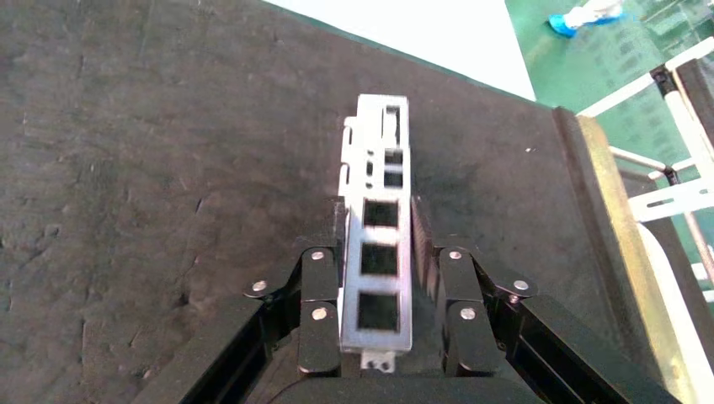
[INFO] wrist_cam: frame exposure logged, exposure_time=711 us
(1) How far away does pixel [94, 154] sit from the point where this was shot? Roughly is fine.
Solution: Pixel [94, 154] sits about 6 in away.
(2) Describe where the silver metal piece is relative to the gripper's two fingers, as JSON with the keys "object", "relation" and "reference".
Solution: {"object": "silver metal piece", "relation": "between", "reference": "gripper fingers"}
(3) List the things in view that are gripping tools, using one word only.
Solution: Gripper
(4) closest to cam between pixel [207, 69] and pixel [137, 212]?
Solution: It's pixel [137, 212].
(5) Estimate the camera's range to the spot at [168, 168]. Roughly is fine.
Solution: Estimated at 6 in.
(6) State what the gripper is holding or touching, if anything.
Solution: The gripper has a long silver metal part with rectangular cutouts between its fingers.
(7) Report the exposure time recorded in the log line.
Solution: 711 us
